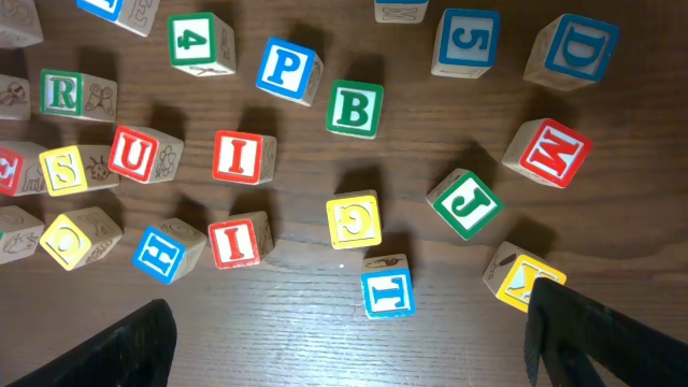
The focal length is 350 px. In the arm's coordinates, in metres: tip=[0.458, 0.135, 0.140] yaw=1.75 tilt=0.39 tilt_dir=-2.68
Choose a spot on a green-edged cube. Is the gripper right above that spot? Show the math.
Green-edged cube: at (355, 109)
Going straight down, the gripper lands at: (363, 239)
Gap right in the image ≈ -0.006 m
Gap up in the image ≈ 0.076 m
Image right, in the arm's axes = (cos(yaw), sin(yaw)) = (cos(1.75), sin(1.75)) = (-0.178, 0.984)
Image up, in the arm's axes = (-sin(yaw), cos(yaw)) = (-0.984, -0.178)
Move = gap right × image right + gap up × image up = -0.006 × (-0.178, 0.984) + 0.076 × (-0.984, -0.178) = (-0.074, -0.019) m
New position = tip + move = (0.458, 0.135) + (-0.074, -0.019) = (0.384, 0.116) m
Length of the move = √((-0.074)² + (-0.019)²) = 0.076 m
Lined up (within 0.02 m)? 0.076 ≥ 0.02, so no
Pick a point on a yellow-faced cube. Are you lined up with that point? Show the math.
Yellow-faced cube: at (352, 208)
Going straight down, the gripper lands at: (363, 239)
Gap right in the image ≈ -0.007 m
Gap up in the image ≈ 0.019 m
Image right, in the arm's axes = (cos(yaw), sin(yaw)) = (cos(1.75), sin(1.75)) = (-0.178, 0.984)
Image up, in the arm's axes = (-sin(yaw), cos(yaw)) = (-0.984, -0.178)
Move = gap right × image right + gap up × image up = -0.007 × (-0.178, 0.984) + 0.019 × (-0.984, -0.178) = (-0.017, -0.010) m
New position = tip + move = (0.458, 0.135) + (-0.017, -0.010) = (0.441, 0.125) m
Length of the move = √((-0.017)² + (-0.010)²) = 0.01972 m
Lined up (within 0.02 m)? 0.01972 < 0.02, so yes
